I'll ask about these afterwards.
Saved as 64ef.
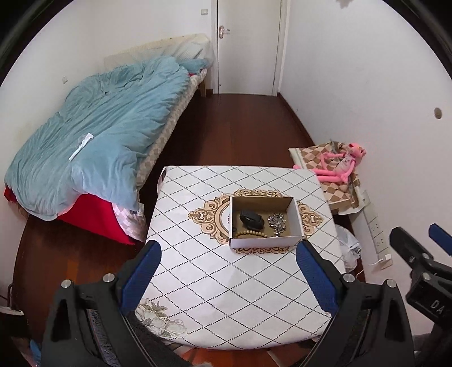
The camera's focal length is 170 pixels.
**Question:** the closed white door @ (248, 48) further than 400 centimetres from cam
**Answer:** no

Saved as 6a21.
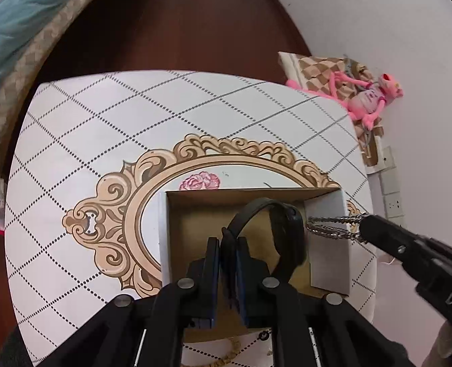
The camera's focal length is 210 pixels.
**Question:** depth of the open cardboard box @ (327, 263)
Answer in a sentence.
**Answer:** The open cardboard box @ (327, 263) sits about 20.3 centimetres away.

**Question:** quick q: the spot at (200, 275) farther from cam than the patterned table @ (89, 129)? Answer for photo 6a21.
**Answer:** no

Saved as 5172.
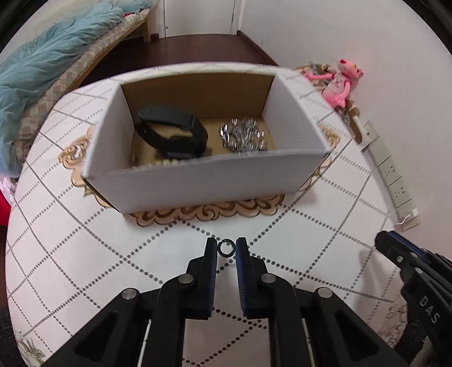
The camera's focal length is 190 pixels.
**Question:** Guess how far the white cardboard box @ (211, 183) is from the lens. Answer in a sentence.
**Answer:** It's 13.4 centimetres away.

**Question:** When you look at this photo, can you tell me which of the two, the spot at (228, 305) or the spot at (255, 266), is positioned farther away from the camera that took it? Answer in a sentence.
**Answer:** The spot at (228, 305) lies farther out.

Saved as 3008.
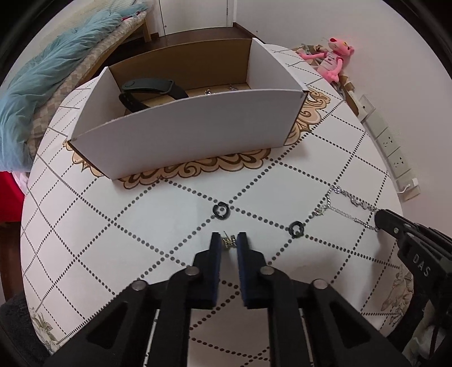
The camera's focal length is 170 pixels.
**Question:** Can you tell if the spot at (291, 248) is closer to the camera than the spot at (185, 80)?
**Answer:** yes

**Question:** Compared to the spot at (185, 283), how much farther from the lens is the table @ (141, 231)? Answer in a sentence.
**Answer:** That's about 6.1 centimetres.

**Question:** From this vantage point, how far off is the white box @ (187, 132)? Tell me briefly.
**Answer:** About 11.8 centimetres from the camera.

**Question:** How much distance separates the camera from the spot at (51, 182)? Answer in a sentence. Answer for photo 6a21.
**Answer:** It's about 18.0 centimetres away.

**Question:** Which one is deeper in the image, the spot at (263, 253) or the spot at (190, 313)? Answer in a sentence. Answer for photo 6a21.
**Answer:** My answer is the spot at (263, 253).

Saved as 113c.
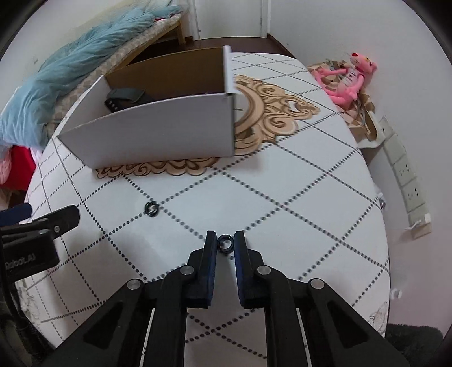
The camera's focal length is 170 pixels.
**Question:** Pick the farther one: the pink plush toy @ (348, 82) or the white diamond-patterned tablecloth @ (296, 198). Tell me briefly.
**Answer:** Probably the pink plush toy.

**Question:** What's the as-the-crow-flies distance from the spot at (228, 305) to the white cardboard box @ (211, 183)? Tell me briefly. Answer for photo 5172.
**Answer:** About 10.1 centimetres apart.

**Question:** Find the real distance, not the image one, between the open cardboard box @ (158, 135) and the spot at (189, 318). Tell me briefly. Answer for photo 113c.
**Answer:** Close to 14.8 centimetres.

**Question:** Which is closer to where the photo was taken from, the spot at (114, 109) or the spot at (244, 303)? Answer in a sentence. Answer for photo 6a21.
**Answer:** It looks like the spot at (244, 303) is nearer.

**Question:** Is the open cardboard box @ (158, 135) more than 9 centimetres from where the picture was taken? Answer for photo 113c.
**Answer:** yes

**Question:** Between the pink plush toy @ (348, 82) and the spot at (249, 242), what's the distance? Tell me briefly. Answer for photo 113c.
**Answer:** Close to 73.1 centimetres.

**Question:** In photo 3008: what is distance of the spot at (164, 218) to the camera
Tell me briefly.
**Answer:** 13.5 centimetres from the camera.

